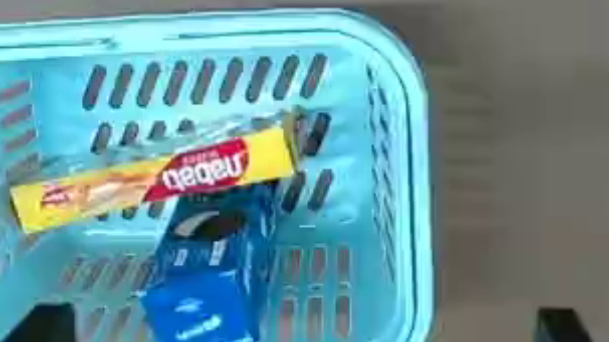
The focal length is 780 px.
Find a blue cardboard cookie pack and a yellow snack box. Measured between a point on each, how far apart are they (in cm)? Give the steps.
Blue cardboard cookie pack: at (201, 296), depth: about 46.5 cm
Yellow snack box: at (234, 151), depth: about 53.1 cm
Offset in the image plane: about 8.0 cm
Depth offset = 53.1 - 46.5 = 6.6 cm
Distance = sqrt(offset in the image plane^2 + depth offset^2) = sqrt(8.0^2 + 6.6^2) = 10.4 cm
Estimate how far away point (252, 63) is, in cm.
61.8
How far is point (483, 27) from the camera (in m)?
0.612
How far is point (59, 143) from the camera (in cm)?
62.6
